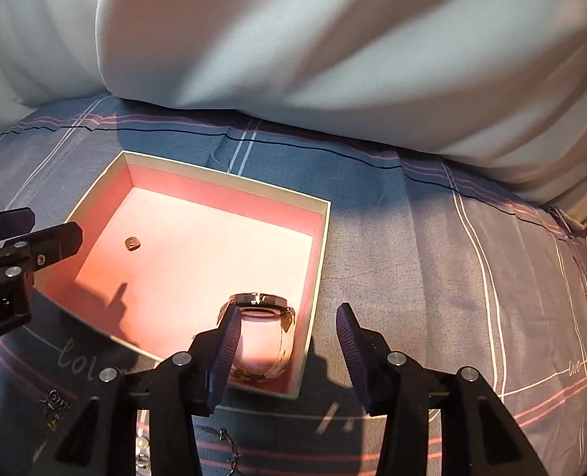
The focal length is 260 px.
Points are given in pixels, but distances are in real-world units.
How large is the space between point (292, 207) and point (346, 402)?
159 mm

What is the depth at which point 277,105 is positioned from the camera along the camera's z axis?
0.24 meters

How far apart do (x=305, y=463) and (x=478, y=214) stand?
0.37m

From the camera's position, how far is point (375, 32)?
15.4cm

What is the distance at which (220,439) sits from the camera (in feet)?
0.42

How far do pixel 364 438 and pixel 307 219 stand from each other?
0.18m

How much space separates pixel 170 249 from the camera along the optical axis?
0.661 ft

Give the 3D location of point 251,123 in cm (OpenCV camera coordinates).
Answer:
(-5.5, -15.4, 32.0)

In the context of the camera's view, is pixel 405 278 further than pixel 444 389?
Yes

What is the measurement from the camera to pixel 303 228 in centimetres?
23.3

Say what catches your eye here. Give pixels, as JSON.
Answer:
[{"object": "hoop", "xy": [225, 454]}]

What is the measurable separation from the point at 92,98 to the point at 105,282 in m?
0.41

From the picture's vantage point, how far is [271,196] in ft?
0.68

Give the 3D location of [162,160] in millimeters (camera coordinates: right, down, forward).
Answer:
(-112, -68, 194)

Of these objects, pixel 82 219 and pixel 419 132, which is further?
pixel 419 132

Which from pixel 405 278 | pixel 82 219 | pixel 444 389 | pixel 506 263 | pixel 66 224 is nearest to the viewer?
pixel 444 389

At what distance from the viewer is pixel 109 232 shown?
0.640ft

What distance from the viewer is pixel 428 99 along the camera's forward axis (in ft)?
0.68
